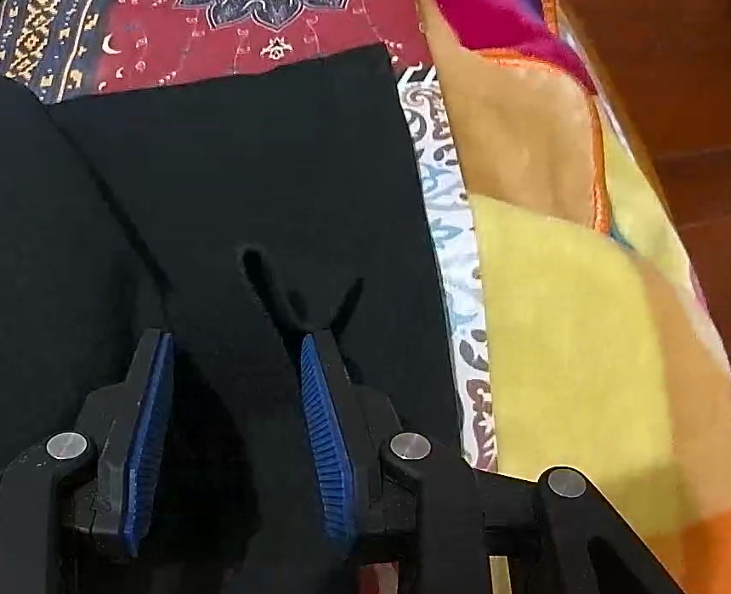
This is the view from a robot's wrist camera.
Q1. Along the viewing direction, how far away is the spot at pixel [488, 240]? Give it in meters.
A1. 0.156

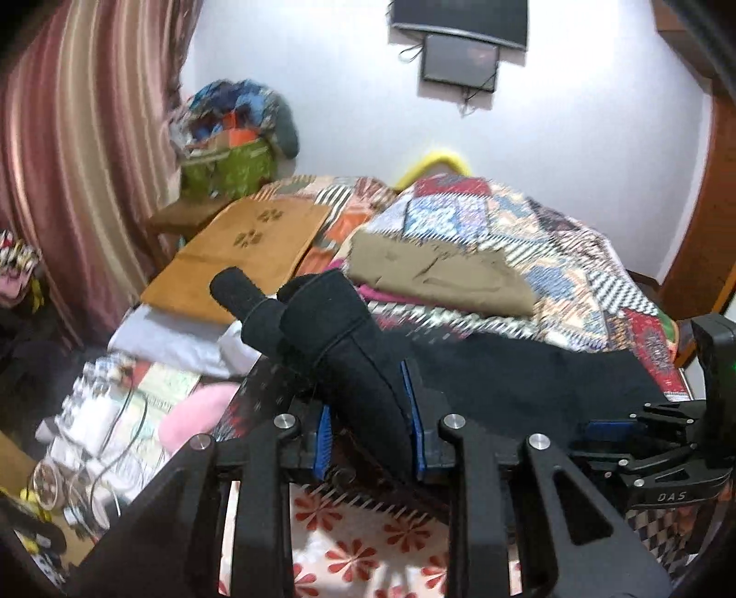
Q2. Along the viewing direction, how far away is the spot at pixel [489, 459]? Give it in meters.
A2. 0.059

